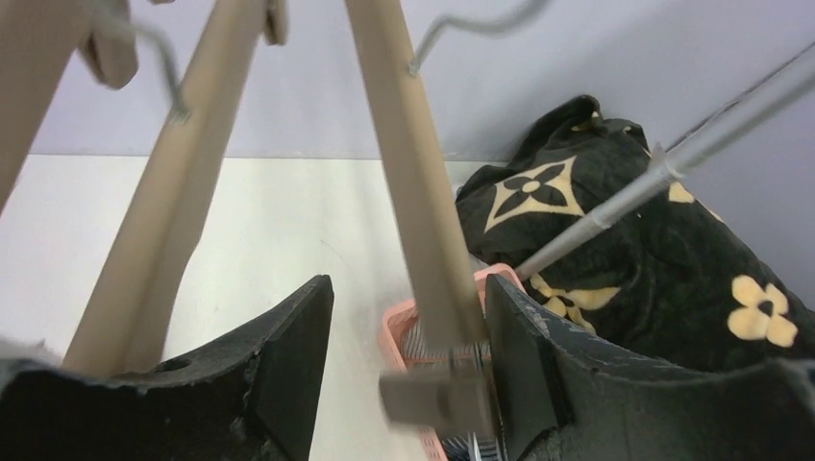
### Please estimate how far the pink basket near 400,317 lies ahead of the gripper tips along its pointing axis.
175 mm

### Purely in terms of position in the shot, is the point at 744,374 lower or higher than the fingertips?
lower

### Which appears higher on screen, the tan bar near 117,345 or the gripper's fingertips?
the gripper's fingertips

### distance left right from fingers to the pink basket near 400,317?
15 mm to the left

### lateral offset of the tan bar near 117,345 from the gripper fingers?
73 mm to the left

